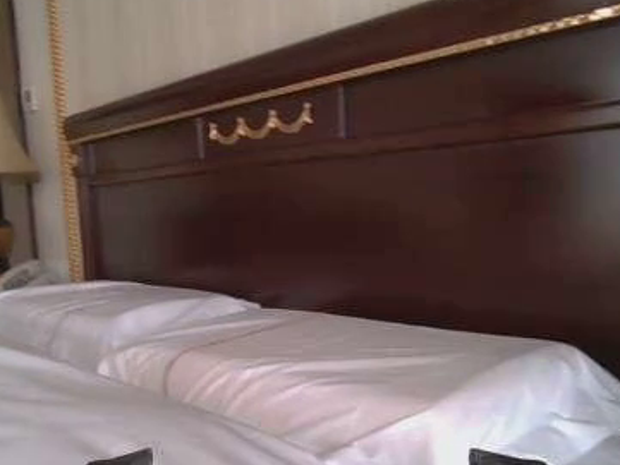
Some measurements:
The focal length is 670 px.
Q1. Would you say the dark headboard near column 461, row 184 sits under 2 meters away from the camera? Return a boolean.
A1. True

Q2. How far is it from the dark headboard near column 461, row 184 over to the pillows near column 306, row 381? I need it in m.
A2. 0.49

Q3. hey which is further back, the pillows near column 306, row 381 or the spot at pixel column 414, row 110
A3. spot at pixel column 414, row 110

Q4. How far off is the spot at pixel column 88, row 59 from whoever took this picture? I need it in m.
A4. 2.18

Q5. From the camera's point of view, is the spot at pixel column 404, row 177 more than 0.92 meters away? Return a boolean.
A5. True

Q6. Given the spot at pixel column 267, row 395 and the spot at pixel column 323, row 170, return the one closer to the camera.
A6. spot at pixel column 267, row 395

